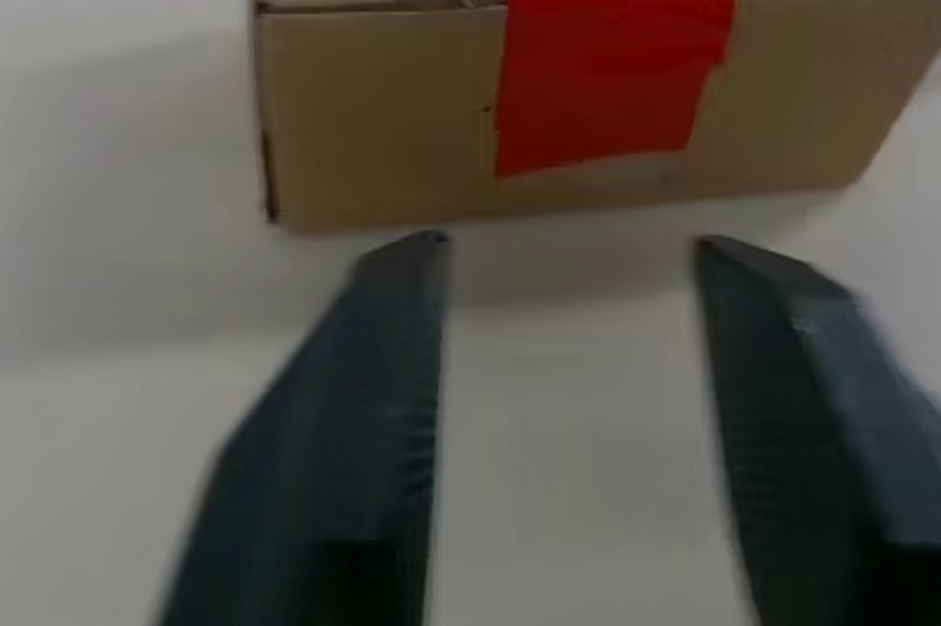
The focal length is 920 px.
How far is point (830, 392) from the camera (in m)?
0.066
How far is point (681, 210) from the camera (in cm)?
23.1
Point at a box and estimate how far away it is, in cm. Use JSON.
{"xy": [380, 17], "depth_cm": 16.9}
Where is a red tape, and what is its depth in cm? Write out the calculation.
Position in the image: (618, 1)
Opposite edges: (507, 33), (731, 7)
Size in pixels = sqrt((731 - 507)**2 + (33 - 7)**2) = 226 px
Actual size ~ 4.6 cm
Depth = focal length * actual size / size in pixels = 920 * 4.6 / 226 = 18.7 cm
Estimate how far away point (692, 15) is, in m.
0.184
